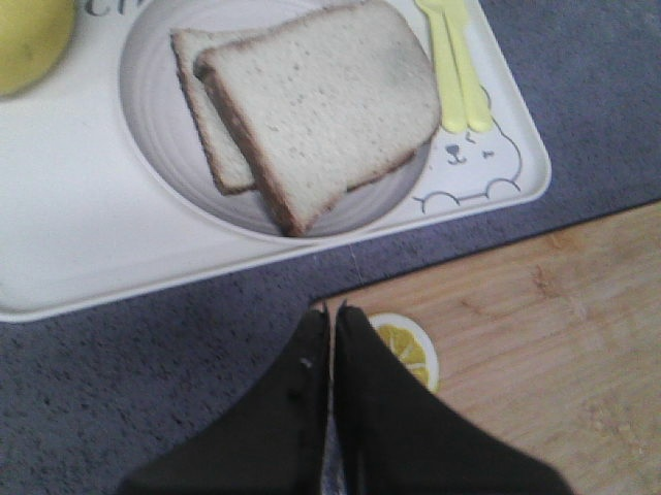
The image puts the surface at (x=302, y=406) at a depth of 76 mm.
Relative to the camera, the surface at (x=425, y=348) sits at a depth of 290 mm.
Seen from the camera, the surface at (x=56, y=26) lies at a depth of 269 mm.
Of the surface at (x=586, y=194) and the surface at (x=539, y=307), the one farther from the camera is the surface at (x=586, y=194).
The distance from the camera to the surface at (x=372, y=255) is 319 mm.
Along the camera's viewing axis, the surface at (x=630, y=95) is 475 mm out.
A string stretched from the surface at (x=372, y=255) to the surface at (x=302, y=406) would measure 246 mm.
